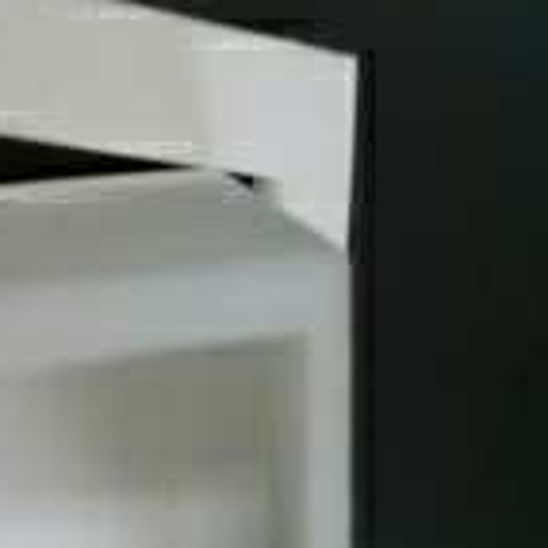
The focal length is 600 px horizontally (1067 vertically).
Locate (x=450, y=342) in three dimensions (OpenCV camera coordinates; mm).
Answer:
(62, 14, 213)

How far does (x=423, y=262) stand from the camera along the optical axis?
208 mm

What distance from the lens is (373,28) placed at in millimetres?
197

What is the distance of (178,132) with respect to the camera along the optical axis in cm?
15.1

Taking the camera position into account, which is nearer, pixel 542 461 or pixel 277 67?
pixel 277 67

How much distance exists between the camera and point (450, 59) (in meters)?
0.206

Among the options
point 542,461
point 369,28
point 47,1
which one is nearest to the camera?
point 47,1

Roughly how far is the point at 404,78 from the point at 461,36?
0.074 feet

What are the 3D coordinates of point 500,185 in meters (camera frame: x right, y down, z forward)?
(0.079, -0.017, 0.215)

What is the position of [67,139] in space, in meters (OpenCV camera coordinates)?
(-0.049, -0.018, 0.143)

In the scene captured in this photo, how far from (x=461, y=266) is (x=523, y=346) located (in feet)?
0.104

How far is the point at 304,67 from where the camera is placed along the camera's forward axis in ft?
0.525

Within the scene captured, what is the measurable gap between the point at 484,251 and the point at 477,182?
0.046 ft

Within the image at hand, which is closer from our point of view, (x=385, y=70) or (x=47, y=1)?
(x=47, y=1)

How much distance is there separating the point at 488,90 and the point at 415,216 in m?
0.036

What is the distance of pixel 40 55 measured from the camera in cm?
14.0

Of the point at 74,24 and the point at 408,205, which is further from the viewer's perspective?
the point at 408,205

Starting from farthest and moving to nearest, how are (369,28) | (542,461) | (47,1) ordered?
(542,461)
(369,28)
(47,1)

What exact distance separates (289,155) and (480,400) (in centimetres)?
10.1

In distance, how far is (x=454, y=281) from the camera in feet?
0.696

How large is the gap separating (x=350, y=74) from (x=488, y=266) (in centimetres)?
8.1

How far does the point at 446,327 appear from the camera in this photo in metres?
0.212

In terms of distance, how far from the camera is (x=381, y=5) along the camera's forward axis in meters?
0.198
